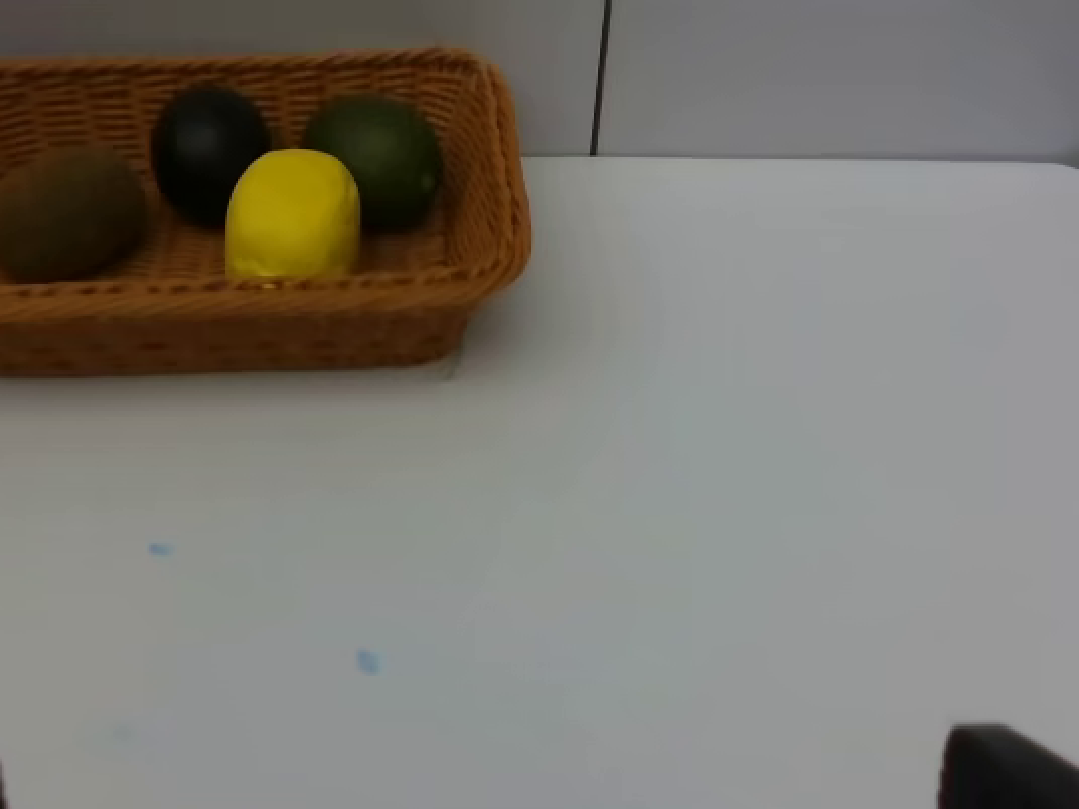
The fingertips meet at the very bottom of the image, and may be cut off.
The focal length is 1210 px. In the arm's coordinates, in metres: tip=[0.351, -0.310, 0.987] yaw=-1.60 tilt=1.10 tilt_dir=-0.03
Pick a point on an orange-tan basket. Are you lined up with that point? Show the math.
Orange-tan basket: at (192, 331)
Going straight down, the gripper lands: below the picture
Gap right in the picture ≈ -0.102 m
Gap up in the picture ≈ 0.326 m
Picture right, in the arm's axes = (cos(yaw), sin(yaw)) = (cos(-1.60), sin(-1.60)) = (-0.029, -1.000)
Picture up, in the arm's axes = (-sin(yaw), cos(yaw)) = (1.000, -0.029)
Move = gap right × picture right + gap up × picture up = -0.102 × (-0.029, -1.000) + 0.326 × (1.000, -0.029) = (0.329, 0.093) m
Target = tip + move = (0.351, -0.310) + (0.329, 0.093) = (0.680, -0.217) m
Distance to move = √(0.329² + 0.093²) = 0.342 m
Lined up (within 0.02 m)? 0.342 ≥ 0.02, so no
